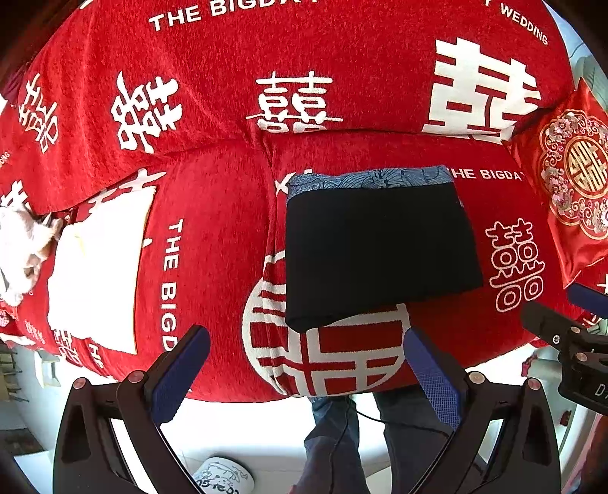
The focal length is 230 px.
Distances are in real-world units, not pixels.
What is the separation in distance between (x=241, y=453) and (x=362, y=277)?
95.6 centimetres

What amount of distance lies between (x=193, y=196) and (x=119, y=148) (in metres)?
0.245

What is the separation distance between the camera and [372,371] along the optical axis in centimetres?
32.4

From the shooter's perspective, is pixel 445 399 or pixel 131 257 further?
pixel 131 257

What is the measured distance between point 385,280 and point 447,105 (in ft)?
1.349

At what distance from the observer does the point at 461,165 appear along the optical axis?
1.273ft

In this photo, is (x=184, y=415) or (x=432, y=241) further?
(x=184, y=415)

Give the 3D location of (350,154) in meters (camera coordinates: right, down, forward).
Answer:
(0.091, -0.206, 0.426)

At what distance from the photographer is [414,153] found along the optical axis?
40.7 centimetres

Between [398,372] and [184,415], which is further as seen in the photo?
[184,415]

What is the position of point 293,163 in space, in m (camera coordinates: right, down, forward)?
(-0.022, -0.190, 0.445)

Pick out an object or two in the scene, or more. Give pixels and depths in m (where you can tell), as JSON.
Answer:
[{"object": "white folded cloth", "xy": [95, 274]}, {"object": "blue patterned waistband", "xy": [372, 178], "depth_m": 0.312}, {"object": "red sofa seat", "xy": [213, 236], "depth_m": 0.395}, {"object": "black pants", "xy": [380, 251], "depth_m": 0.280}]

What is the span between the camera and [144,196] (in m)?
0.438

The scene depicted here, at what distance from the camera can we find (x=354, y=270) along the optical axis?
0.916ft

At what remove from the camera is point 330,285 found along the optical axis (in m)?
0.279

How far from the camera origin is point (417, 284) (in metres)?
0.265

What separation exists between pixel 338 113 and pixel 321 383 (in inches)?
18.94

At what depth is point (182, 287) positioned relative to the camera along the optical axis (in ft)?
1.199
